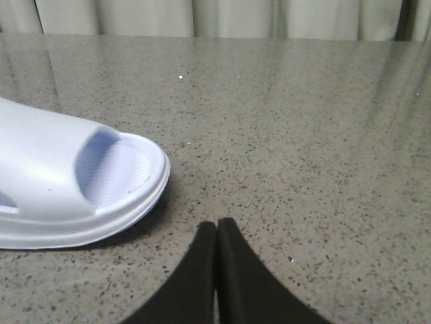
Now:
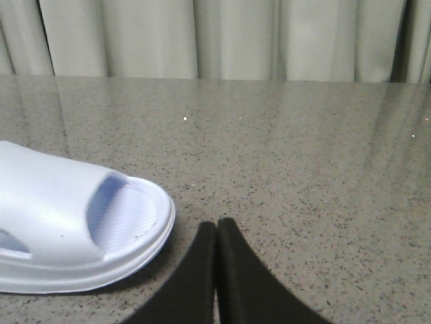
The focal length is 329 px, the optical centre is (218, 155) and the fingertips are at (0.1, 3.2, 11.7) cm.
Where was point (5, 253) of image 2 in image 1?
out of view
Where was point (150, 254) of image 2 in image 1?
[144, 209]
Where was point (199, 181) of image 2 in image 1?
[195, 139]
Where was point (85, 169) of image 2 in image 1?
[74, 123]
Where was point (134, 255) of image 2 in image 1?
[127, 210]
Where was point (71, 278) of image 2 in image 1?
[61, 233]
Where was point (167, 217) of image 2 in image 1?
[161, 172]
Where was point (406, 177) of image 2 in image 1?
[409, 134]
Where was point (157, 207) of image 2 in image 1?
[150, 162]
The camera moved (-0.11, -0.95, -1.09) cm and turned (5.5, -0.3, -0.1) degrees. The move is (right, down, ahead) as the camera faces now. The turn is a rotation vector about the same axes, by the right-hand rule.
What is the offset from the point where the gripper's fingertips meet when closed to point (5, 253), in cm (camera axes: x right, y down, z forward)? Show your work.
Match in image 1: out of view, so can't triangulate
Depth ~ 17.6 cm
Right of the camera ~ -11.2 cm
Down from the camera ~ 5.2 cm
Offset = (right, down, depth) - fingertips = (-11.2, 5.2, 17.6) - (0.1, 3.2, 11.7) = (-11.3, 2.0, 5.9) cm
Would closing now pinch that exact spot? no
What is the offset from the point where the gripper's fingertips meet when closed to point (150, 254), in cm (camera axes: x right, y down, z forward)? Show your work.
Match in image 1: (144, 209)
Lens distortion: small, but the shift is too small to rely on once the turn is undone
Depth ~ 18.6 cm
Right of the camera = (x - centre x) * depth / focal length = (150 - 218) * 18.6 / 329 = -3.8 cm
Down from the camera = (y - centre y) * depth / focal length = (254 - 155) * 18.6 / 329 = 5.6 cm
Offset = (right, down, depth) - fingertips = (-3.8, 5.6, 18.6) - (0.1, 3.2, 11.7) = (-3.9, 2.4, 6.9) cm
Would closing now pinch that exact spot? no
